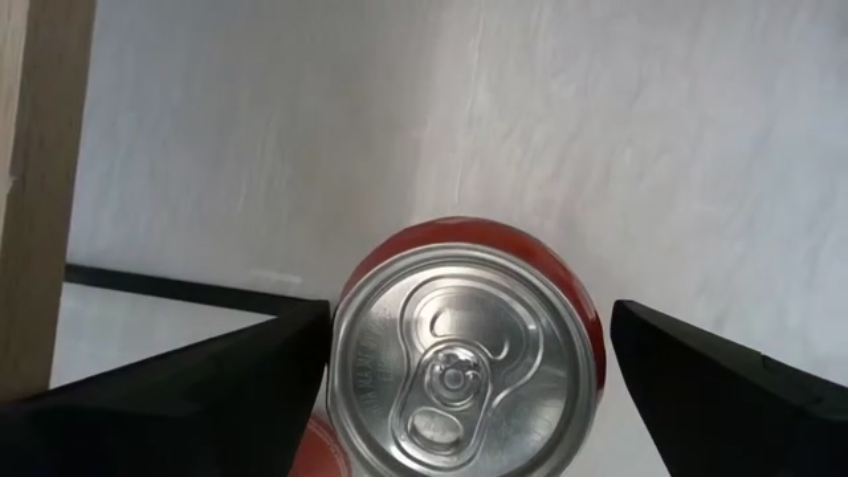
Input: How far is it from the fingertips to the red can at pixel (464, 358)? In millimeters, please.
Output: The red can at pixel (464, 358) is 21 millimeters away.
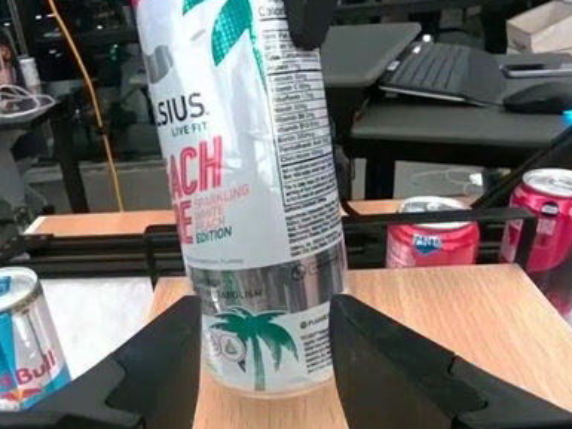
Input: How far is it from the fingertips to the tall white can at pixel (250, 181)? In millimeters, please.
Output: The tall white can at pixel (250, 181) is 46 millimeters away.
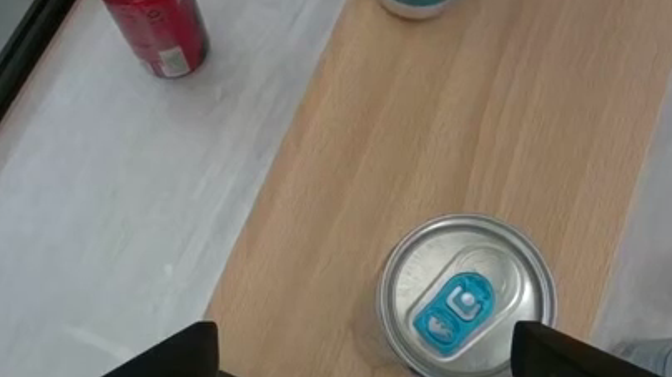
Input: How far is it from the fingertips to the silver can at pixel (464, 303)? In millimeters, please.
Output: The silver can at pixel (464, 303) is 58 millimeters away.
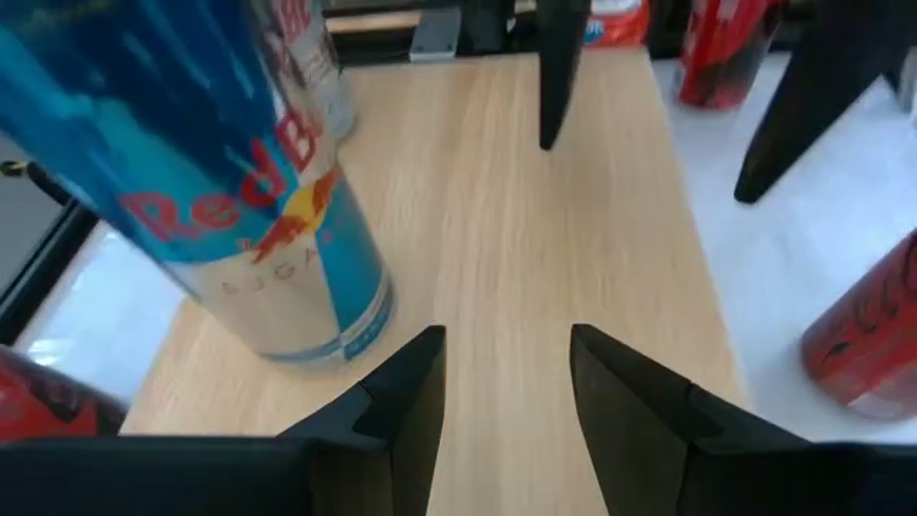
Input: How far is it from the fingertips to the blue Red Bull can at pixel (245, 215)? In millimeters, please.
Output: The blue Red Bull can at pixel (245, 215) is 64 millimeters away.
